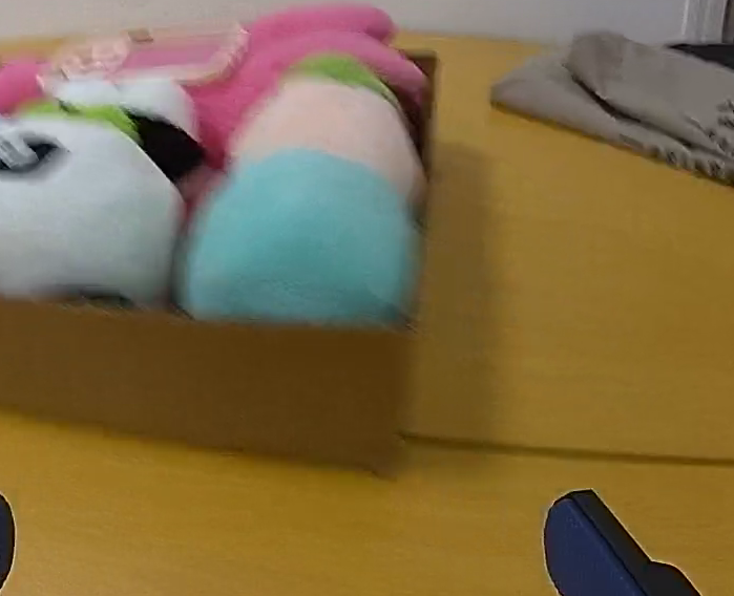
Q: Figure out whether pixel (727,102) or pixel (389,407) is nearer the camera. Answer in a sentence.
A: I'd say pixel (389,407).
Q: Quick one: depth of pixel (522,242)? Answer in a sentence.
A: I'd say 17 inches.
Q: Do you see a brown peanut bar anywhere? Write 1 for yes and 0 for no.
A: 0
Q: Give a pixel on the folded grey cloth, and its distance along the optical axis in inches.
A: (656,100), 24 inches
